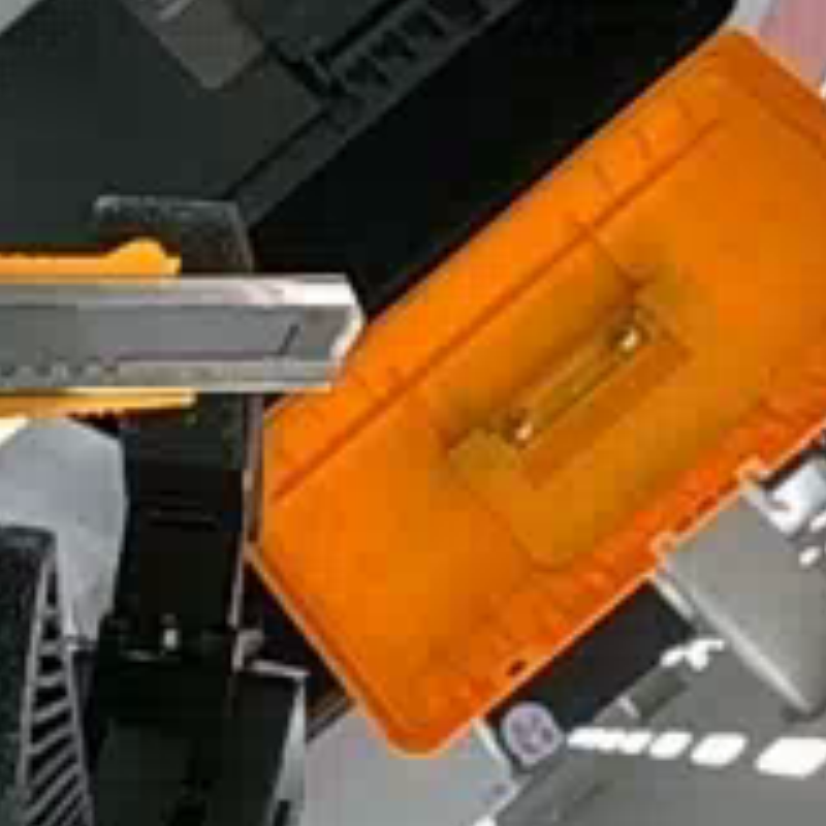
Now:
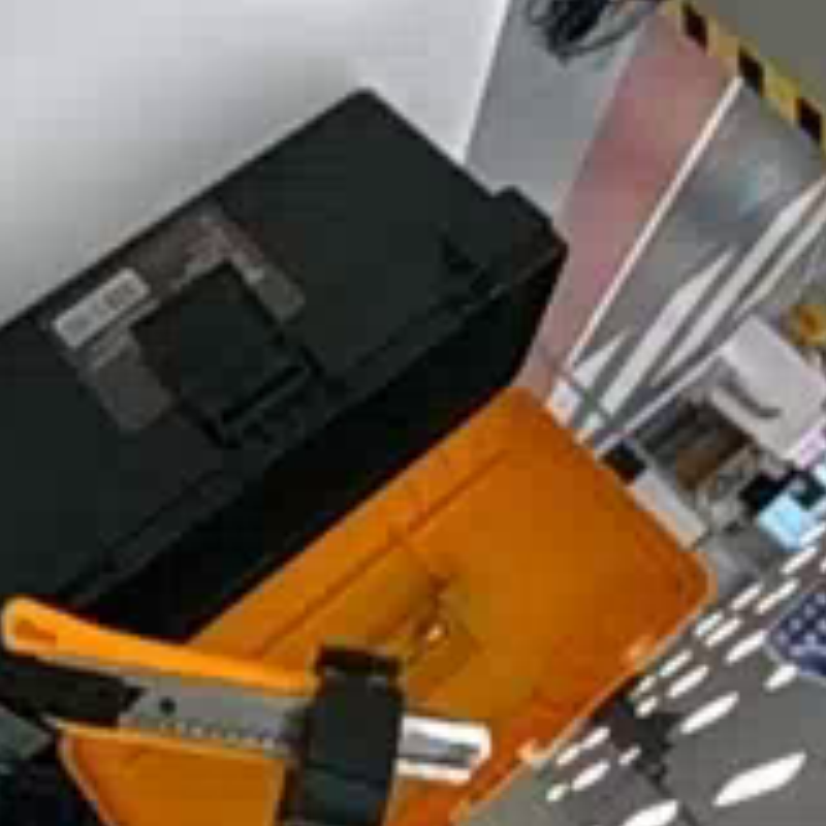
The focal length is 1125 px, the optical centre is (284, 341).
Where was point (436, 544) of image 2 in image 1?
[630, 237]
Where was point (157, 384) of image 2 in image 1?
[240, 27]
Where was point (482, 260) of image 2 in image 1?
out of view
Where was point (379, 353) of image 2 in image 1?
out of view
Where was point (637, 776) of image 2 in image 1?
out of view
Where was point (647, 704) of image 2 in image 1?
out of view
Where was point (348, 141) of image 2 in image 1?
out of view
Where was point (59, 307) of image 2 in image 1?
out of view
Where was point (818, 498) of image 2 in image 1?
out of view
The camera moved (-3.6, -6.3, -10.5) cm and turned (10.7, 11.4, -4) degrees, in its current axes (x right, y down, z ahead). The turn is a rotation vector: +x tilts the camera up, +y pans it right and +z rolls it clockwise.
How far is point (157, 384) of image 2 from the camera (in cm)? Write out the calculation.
Same point in image 1: (240, 27)
Lens distortion: small
With the camera's turn undone = (240, 27) rotated by (-10.7, -11.4, 4) degrees = (31, 230)
Shift in y = 230 − 384 = -154 px
Pixels from centre = 230 − 341 = -111 px
Depth = (focal length × move down − pixels from centre × move ahead) / shift = (1125 × (-6.3) − (-111) × (-10.5)) / (-154) = (-7087.5 − 1165.5) / (-154) = -8253 / (-154) = 53.6 cm
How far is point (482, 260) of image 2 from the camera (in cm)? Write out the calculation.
Same point in image 1: out of view, so can't triangulate
Depth by eye ≈ 54.9 cm
